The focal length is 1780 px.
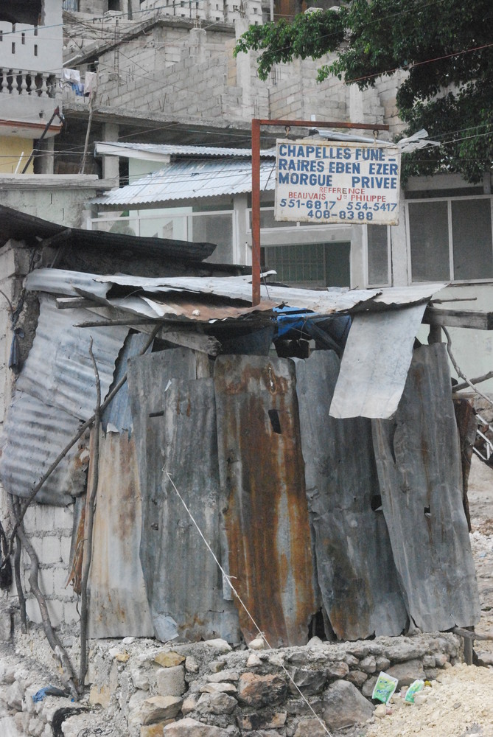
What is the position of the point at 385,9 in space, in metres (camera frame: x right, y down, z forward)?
(2.21, -5.73, 28.33)

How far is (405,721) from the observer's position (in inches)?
436

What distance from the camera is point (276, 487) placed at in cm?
1208

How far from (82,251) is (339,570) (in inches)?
230

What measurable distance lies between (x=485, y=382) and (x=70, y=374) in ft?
62.9

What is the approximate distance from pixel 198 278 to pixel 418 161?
16.1m

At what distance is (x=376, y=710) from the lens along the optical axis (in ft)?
37.4

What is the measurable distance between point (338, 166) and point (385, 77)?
93.8ft

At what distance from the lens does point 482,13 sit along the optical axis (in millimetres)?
26875

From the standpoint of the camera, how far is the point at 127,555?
12844 mm

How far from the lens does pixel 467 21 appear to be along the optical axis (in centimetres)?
2698

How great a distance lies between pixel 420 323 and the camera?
475 inches

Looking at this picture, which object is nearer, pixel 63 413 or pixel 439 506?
pixel 439 506

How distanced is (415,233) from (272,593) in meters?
22.2

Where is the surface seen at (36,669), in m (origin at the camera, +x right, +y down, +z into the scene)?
(-1.74, 2.50, 14.73)

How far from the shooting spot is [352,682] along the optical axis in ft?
37.8

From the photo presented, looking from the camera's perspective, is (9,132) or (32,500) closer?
(32,500)

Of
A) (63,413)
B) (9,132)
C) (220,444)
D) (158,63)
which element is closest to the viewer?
(220,444)

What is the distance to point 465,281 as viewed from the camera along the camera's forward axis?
3281cm

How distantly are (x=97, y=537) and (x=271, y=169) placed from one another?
18102mm

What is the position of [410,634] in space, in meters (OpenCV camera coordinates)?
(1.12, 1.81, 12.14)

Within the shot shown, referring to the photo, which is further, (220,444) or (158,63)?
(158,63)

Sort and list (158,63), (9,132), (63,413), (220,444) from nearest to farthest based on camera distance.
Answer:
(220,444)
(63,413)
(9,132)
(158,63)
